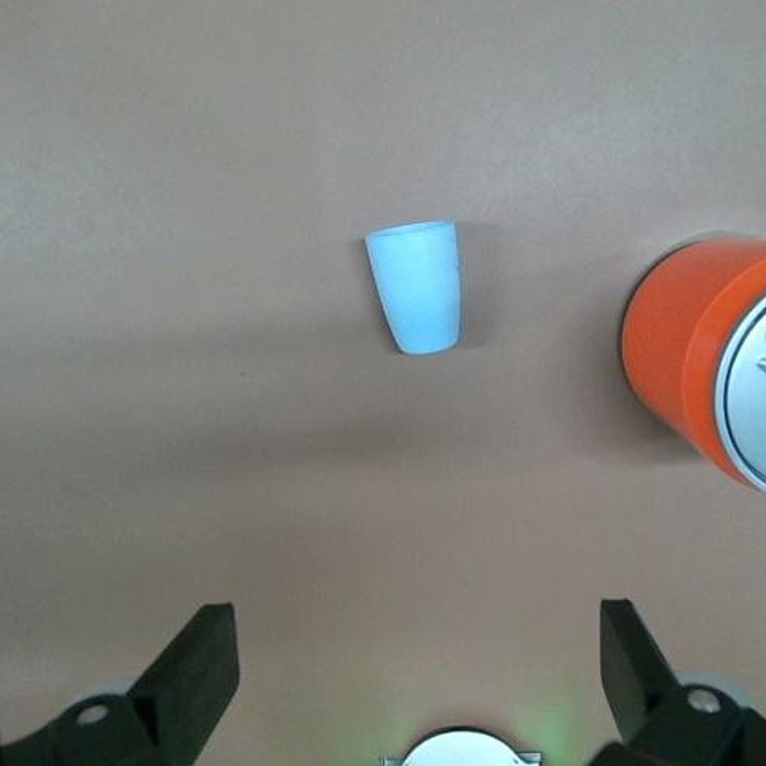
Question: Based on the hand-eye camera, up or down to aim at the light-blue cup?
A. down B. up
Answer: B

Question: How far should the hand move laterally to line up with the light-blue cup?
A. right: 2.2 centimetres B. left: 2.2 centimetres
Answer: B

Question: How far from the camera would you say the light-blue cup is?
A. 27.7 centimetres B. 15.4 centimetres C. 90.2 centimetres D. 50.0 centimetres
Answer: D

